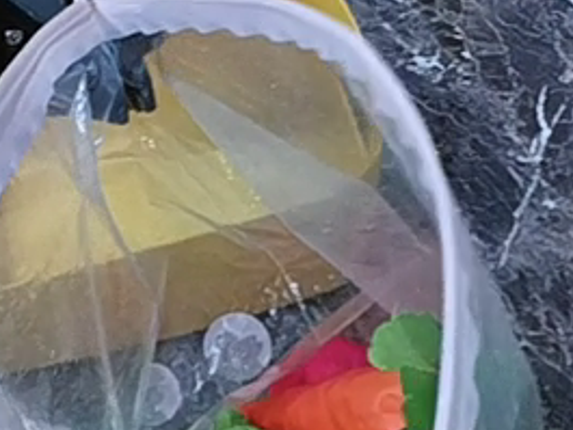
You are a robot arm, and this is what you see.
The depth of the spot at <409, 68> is 570 mm.
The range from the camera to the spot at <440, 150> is 516 mm.
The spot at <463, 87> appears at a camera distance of 550 mm.
